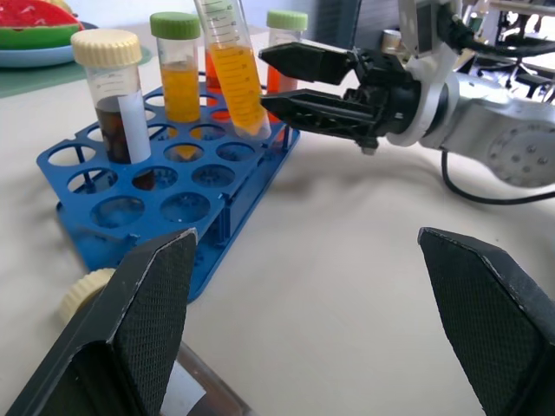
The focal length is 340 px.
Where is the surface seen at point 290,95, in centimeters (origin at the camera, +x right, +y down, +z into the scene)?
(0.8, -7.5, 22.7)

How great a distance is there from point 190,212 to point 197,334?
7.0 cm

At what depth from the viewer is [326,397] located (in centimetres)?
15.9

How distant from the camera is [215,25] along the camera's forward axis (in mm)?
218

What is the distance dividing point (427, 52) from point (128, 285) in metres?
0.245

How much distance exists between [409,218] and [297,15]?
18.4 centimetres

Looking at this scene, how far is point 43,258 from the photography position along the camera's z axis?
21.1cm

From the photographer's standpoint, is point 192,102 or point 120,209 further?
point 192,102

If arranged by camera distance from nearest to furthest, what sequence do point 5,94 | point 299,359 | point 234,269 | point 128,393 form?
point 128,393 < point 299,359 < point 234,269 < point 5,94

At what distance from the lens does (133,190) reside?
0.203m

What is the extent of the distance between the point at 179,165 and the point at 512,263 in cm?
19.7

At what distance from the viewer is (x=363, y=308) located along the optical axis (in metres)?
0.201

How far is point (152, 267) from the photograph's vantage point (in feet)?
0.237

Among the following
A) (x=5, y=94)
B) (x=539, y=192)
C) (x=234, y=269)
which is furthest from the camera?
(x=5, y=94)

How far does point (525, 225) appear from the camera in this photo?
27.5 cm

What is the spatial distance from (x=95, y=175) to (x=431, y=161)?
0.992 feet

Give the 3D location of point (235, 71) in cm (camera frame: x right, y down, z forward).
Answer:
(-2.9, -9.5, 23.6)

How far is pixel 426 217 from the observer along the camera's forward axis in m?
0.274

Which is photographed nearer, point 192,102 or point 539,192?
point 192,102

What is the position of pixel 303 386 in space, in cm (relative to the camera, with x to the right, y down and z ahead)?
(1.2, 8.5, 16.3)

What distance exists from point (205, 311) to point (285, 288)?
4.9 cm

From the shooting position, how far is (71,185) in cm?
23.6

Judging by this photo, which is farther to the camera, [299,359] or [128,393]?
[299,359]
